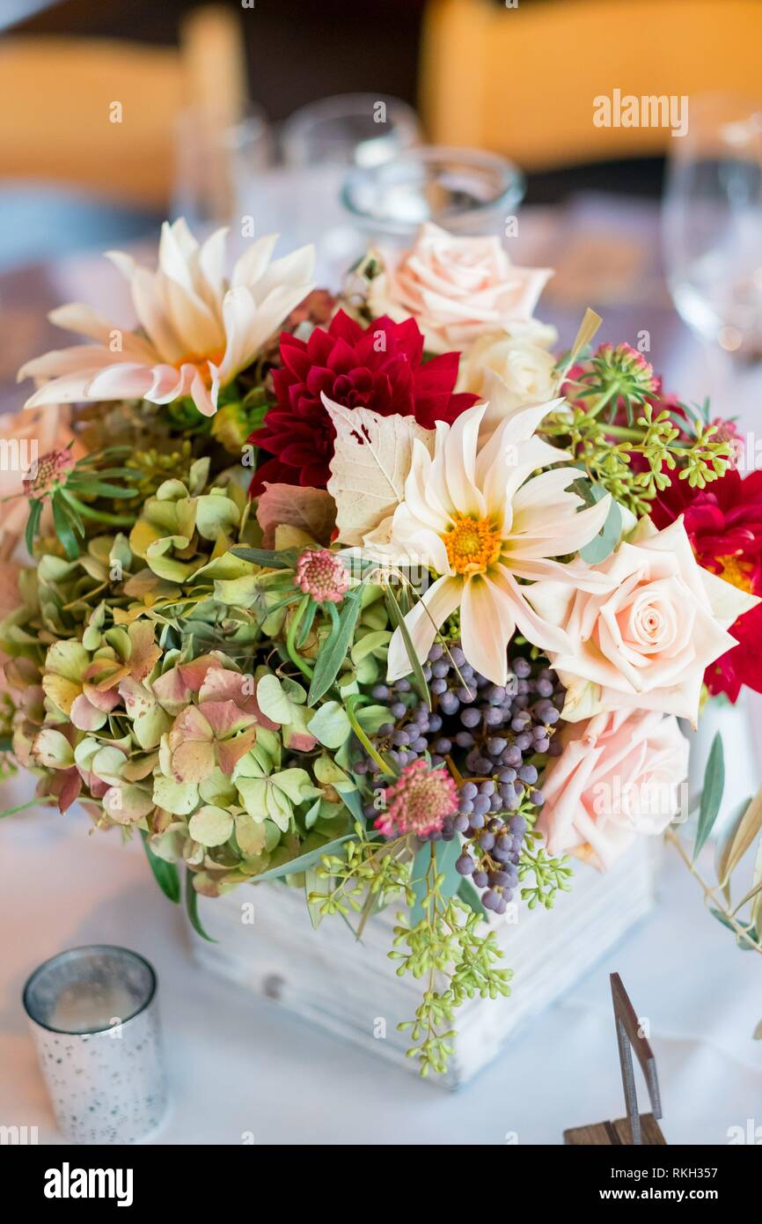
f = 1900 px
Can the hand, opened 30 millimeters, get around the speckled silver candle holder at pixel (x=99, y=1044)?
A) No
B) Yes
A
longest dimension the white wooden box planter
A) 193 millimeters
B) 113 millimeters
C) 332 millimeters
A
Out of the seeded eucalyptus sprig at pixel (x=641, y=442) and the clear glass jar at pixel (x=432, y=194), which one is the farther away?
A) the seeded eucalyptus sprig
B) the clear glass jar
B
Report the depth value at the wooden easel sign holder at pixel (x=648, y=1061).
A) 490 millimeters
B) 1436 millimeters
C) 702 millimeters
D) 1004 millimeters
C
